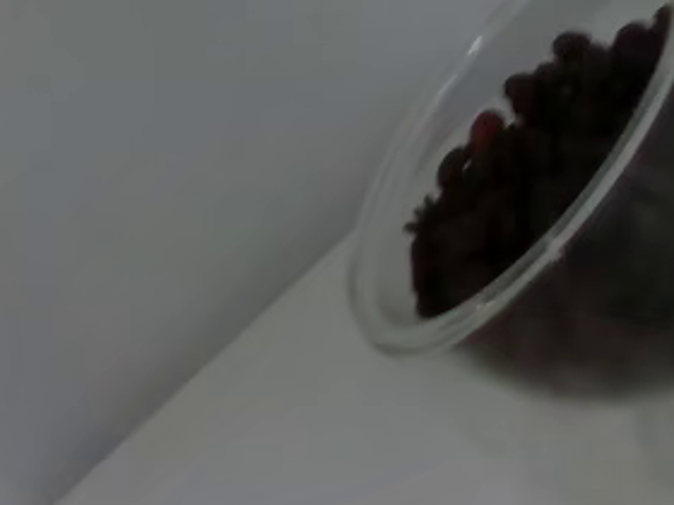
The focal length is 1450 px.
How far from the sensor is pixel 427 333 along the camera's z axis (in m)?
0.260

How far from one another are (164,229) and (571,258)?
0.340m

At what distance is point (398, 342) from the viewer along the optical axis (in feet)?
0.873

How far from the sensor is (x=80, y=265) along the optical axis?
57.4 centimetres

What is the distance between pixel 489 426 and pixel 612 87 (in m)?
0.145

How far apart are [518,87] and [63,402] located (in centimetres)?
37.7

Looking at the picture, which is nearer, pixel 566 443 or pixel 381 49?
pixel 566 443

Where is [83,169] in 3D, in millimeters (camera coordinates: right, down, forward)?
(-96, -31, 544)

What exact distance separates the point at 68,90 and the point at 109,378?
5.77 inches

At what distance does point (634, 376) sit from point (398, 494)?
16.7 cm

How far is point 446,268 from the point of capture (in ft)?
0.917

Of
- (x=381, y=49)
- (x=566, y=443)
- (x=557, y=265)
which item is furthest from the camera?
(x=381, y=49)

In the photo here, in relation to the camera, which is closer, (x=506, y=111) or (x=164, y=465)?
(x=506, y=111)

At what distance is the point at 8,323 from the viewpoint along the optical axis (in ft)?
1.944

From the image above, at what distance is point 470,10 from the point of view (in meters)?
0.506

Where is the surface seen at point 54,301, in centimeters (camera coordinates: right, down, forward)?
(-11.5, 2.0, 58.6)

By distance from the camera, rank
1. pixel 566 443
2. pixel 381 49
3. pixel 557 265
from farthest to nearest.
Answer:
pixel 381 49
pixel 566 443
pixel 557 265

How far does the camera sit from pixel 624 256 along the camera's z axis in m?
0.244

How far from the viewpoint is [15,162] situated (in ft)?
1.772

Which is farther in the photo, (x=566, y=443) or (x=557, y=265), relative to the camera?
(x=566, y=443)

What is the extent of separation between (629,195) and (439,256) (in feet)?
0.173

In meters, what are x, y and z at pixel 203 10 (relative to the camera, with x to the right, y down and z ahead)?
(-0.046, -0.084, 0.503)

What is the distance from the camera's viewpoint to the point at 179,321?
59.5 centimetres
